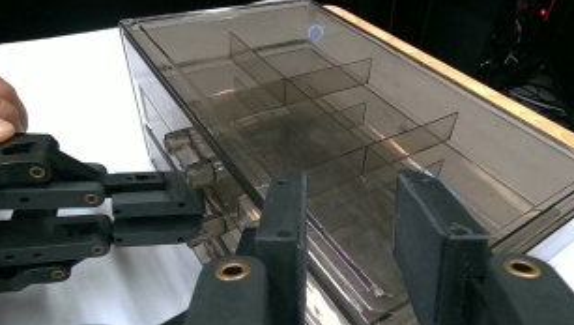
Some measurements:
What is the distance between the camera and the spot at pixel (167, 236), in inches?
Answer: That's 7.8in.
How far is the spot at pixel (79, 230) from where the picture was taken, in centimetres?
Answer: Roughly 19.5cm.
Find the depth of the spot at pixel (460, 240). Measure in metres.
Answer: It's roughly 0.069m from the lens.
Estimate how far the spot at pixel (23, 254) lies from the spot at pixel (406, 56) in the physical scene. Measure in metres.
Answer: Around 0.217m.
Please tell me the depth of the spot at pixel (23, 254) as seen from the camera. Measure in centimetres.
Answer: I'd say 18.1cm.
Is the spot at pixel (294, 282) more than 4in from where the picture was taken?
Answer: No
